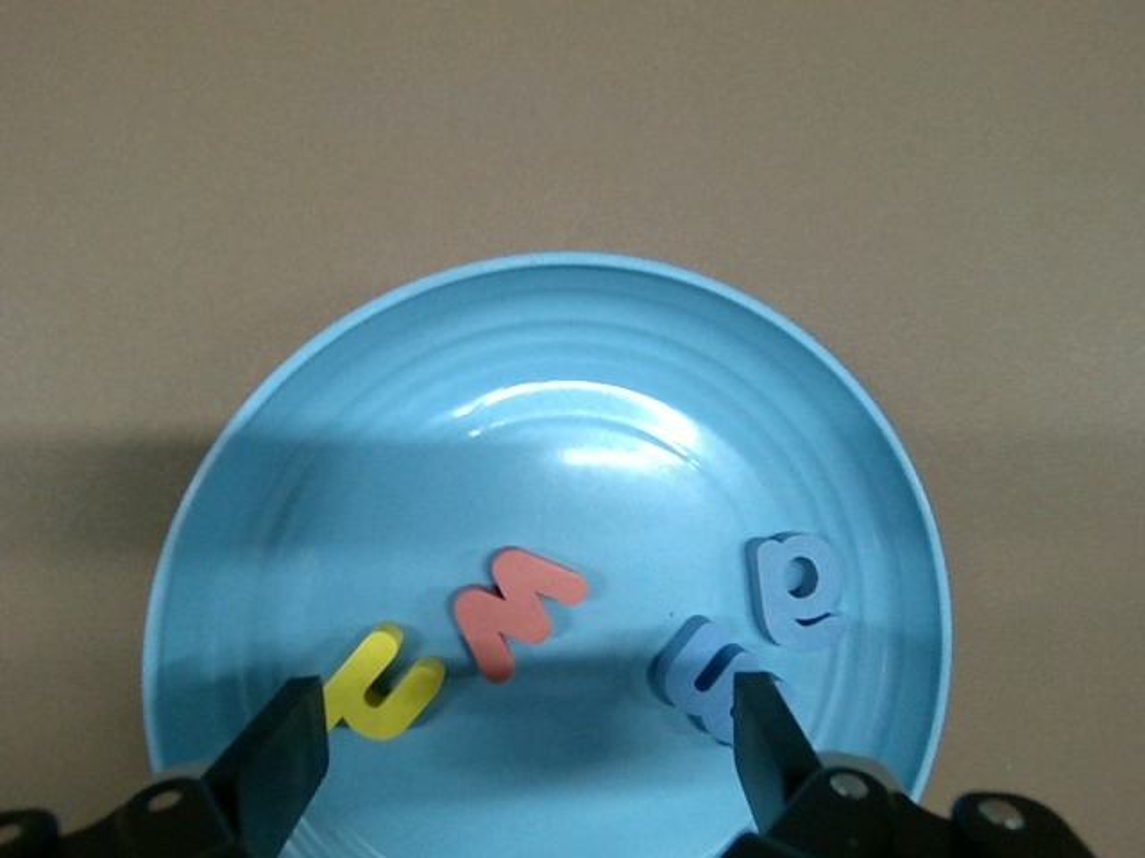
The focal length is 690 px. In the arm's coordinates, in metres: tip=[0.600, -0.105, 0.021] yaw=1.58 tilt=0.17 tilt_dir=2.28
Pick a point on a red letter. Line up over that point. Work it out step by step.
Red letter: pixel (517, 608)
Going straight down, the gripper lands at: (524, 653)
Error right in the picture ≈ -0.002 m
Error up in the picture ≈ 0.014 m
Picture right, in the arm's axes = (cos(yaw), sin(yaw)) = (cos(1.58), sin(1.58)) = (-0.009, 1.000)
Picture up, in the arm's axes = (-sin(yaw), cos(yaw)) = (-1.000, -0.009)
Move = error right × picture right + error up × picture up = -0.002 × (-0.009, 1.000) + 0.014 × (-1.000, -0.009) = (-0.014, -0.002) m
Target = tip + move = (0.600, -0.105) + (-0.014, -0.002) = (0.586, -0.107) m
Distance to move = √((-0.014)² + (-0.002)²) = 0.014 m
Already lined up (within 0.02 m)? 0.014 < 0.02, so yes
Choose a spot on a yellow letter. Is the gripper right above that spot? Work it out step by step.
Yellow letter: pixel (376, 719)
Going straight down, the gripper lands at: (524, 653)
Error right in the picture ≈ -0.037 m
Error up in the picture ≈ -0.014 m
Picture right, in the arm's axes = (cos(yaw), sin(yaw)) = (cos(1.58), sin(1.58)) = (-0.009, 1.000)
Picture up, in the arm's axes = (-sin(yaw), cos(yaw)) = (-1.000, -0.009)
Move = error right × picture right + error up × picture up = -0.037 × (-0.009, 1.000) + (-0.014) × (-1.000, -0.009) = (0.014, -0.037) m
Target = tip + move = (0.600, -0.105) + (0.014, -0.037) = (0.614, -0.142) m
Distance to move = √(0.014² + (-0.037)²) = 0.040 m
Lined up (within 0.02 m)? 0.040 ≥ 0.02, so no
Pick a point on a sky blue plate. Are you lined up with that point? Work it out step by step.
Sky blue plate: pixel (539, 395)
Going straight down, the gripper lands at: (524, 653)
Error right in the picture ≈ 0.005 m
Error up in the picture ≈ 0.069 m
Picture right, in the arm's axes = (cos(yaw), sin(yaw)) = (cos(1.58), sin(1.58)) = (-0.009, 1.000)
Picture up, in the arm's axes = (-sin(yaw), cos(yaw)) = (-1.000, -0.009)
Move = error right × picture right + error up × picture up = 0.005 × (-0.009, 1.000) + 0.069 × (-1.000, -0.009) = (-0.069, 0.004) m
Target = tip + move = (0.600, -0.105) + (-0.069, 0.004) = (0.531, -0.101) m
Distance to move = √((-0.069)² + 0.004²) = 0.069 m
Lined up (within 0.02 m)? 0.069 ≥ 0.02, so no
